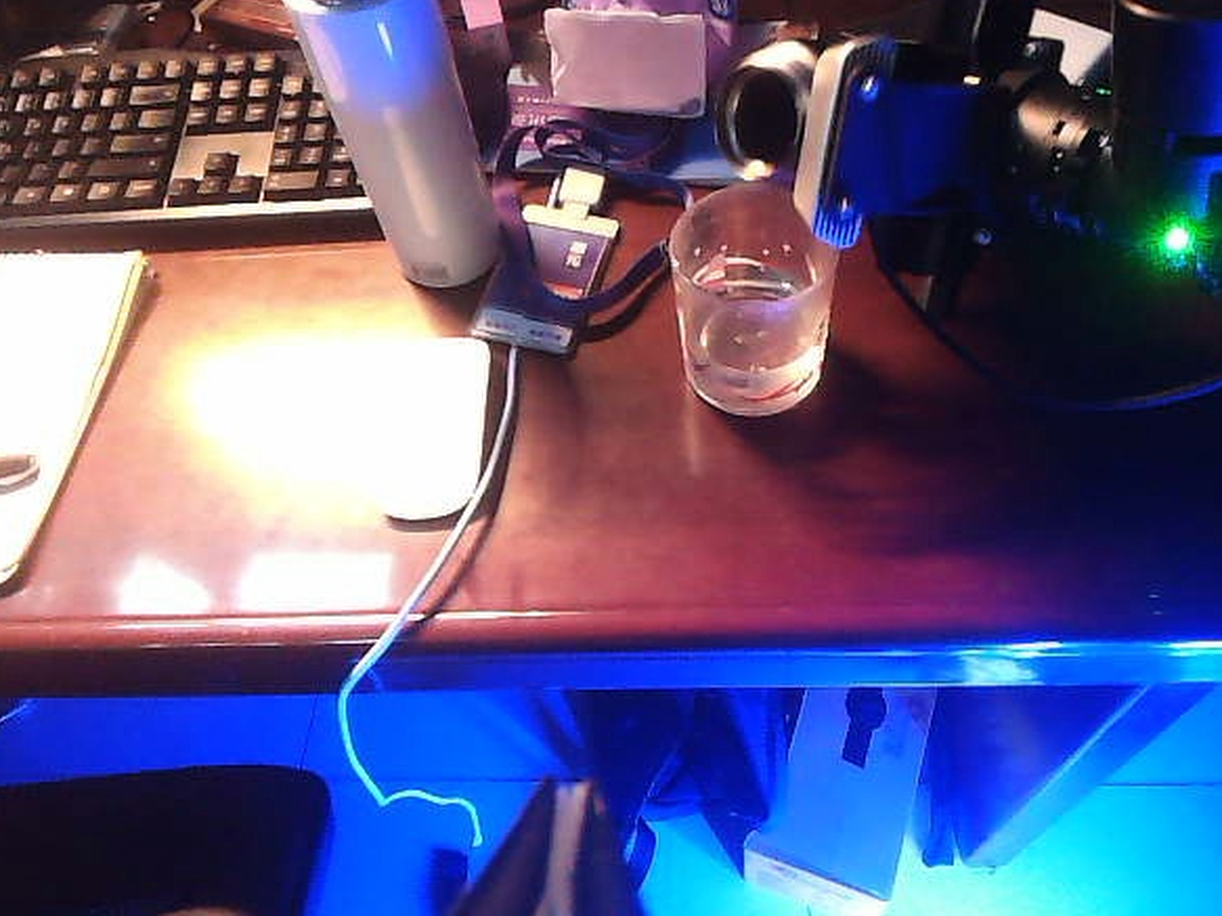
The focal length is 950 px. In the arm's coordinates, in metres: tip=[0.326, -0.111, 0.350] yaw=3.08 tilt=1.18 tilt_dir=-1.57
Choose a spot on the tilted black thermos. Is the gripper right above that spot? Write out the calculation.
Tilted black thermos: pixel (768, 110)
Spot straight below the gripper: below the image
Offset right in the image: about 0.031 m
Offset up in the image: about 0.317 m
Image right, in the arm's axes = (cos(yaw), sin(yaw)) = (cos(3.08), sin(3.08)) = (-0.998, 0.062)
Image up, in the arm's axes = (-sin(yaw), cos(yaw)) = (-0.062, -0.998)
Move = offset right * image right + offset up * image up = 0.031 * (-0.998, 0.062) + 0.317 * (-0.062, -0.998) = (-0.051, -0.314) m
New position = tip + move = (0.326, -0.111) + (-0.051, -0.314) = (0.275, -0.425) m
Distance to move = sqrt((-0.051)^2 + (-0.314)^2) = 0.318 m
Lined up (within 0.02 m)? 0.318 >= 0.02, so no
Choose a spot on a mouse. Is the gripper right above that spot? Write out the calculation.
Mouse: pixel (437, 428)
Spot straight below the gripper: below the image
Offset right in the image: about -0.148 m
Offset up in the image: about 0.269 m
Image right, in the arm's axes = (cos(yaw), sin(yaw)) = (cos(3.08), sin(3.08)) = (-0.998, 0.062)
Image up, in the arm's axes = (-sin(yaw), cos(yaw)) = (-0.062, -0.998)
Move = offset right * image right + offset up * image up = -0.148 * (-0.998, 0.062) + 0.269 * (-0.062, -0.998) = (0.131, -0.278) m
New position = tip + move = (0.326, -0.111) + (0.131, -0.278) = (0.457, -0.389) m
Distance to move = sqrt(0.131^2 + (-0.278)^2) = 0.307 m
Lined up (within 0.02 m)? 0.307 >= 0.02, so no
